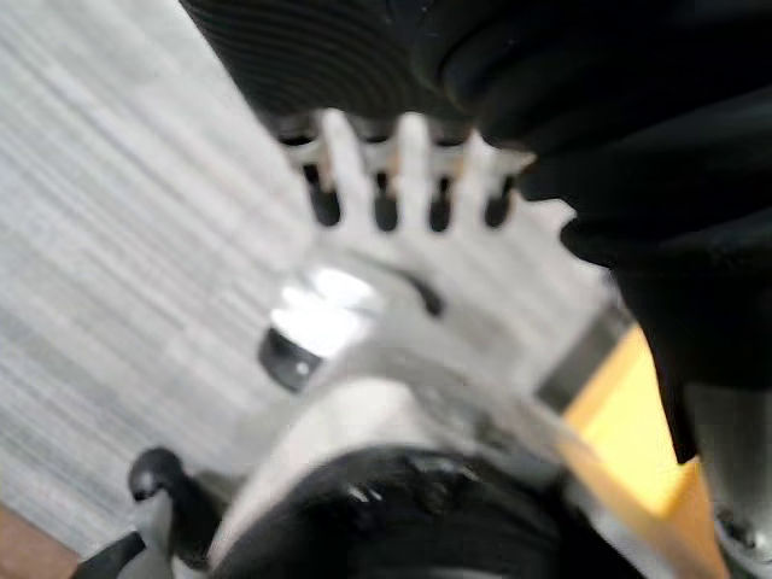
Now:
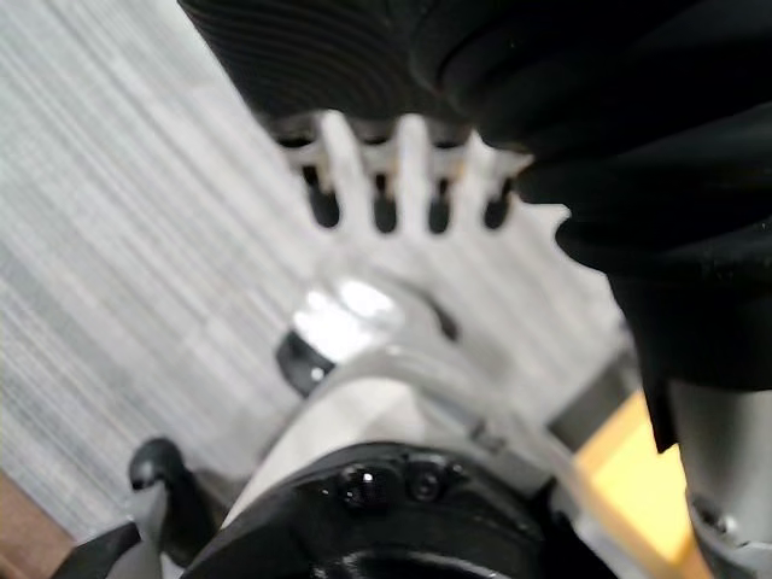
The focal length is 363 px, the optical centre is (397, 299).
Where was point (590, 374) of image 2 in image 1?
[577, 331]
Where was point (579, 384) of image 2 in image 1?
[567, 342]
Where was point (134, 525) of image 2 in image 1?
[137, 534]
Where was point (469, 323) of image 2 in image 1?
[456, 298]
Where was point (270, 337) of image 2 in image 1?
[252, 335]
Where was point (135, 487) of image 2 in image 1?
[137, 499]
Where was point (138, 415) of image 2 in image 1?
[129, 429]
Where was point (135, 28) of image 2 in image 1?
[67, 31]
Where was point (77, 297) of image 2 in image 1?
[48, 318]
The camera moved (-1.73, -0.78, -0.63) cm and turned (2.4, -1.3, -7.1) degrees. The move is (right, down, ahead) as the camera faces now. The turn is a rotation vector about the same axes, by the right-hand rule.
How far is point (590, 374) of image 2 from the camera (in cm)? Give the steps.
Match in image 1: (577, 331)
Lens distortion: small
With the camera's turn undone = (577, 331) rotated by (-2.4, 1.3, 7.1) degrees = (582, 370)
Disparity in x = 582 - 590 = -8 px, too small to triangulate
Estimated depth ≈ 61.2 cm
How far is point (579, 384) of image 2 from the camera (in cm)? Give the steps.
Match in image 1: (567, 342)
Lens distortion: small
With the camera's turn undone = (567, 342) rotated by (-2.4, 1.3, 7.1) degrees = (571, 380)
Disparity in x = 571 - 579 = -8 px, too small to triangulate
Estimated depth ≈ 60.8 cm
